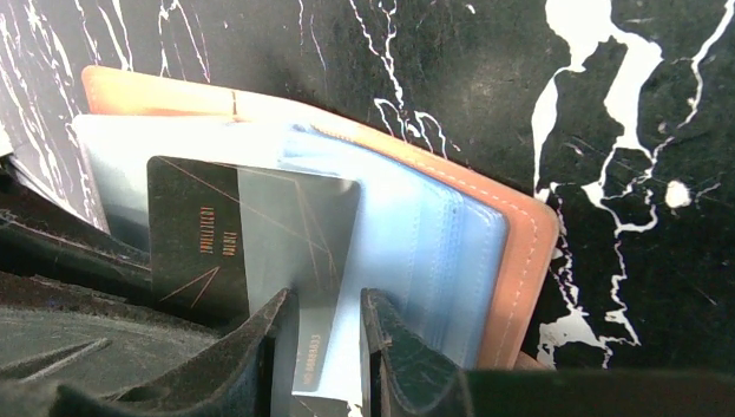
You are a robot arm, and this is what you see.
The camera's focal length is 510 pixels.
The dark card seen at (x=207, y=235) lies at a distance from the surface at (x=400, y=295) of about 0.054m.
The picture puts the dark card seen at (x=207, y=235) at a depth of 0.136m.
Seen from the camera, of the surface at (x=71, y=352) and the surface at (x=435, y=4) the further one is the surface at (x=71, y=352).
